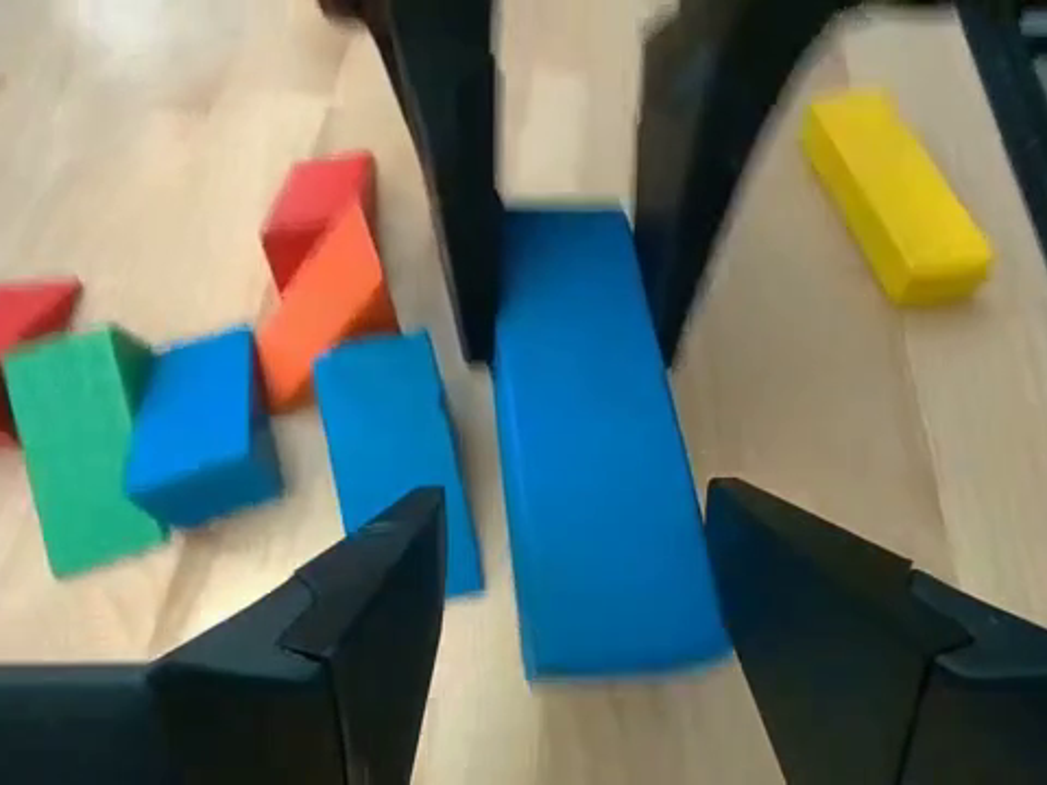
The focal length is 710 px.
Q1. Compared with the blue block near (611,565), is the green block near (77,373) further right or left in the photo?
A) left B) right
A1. A) left

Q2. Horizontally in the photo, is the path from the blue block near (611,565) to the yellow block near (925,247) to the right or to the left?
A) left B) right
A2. B) right

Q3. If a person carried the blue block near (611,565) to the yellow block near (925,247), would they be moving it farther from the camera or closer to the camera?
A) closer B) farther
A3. B) farther

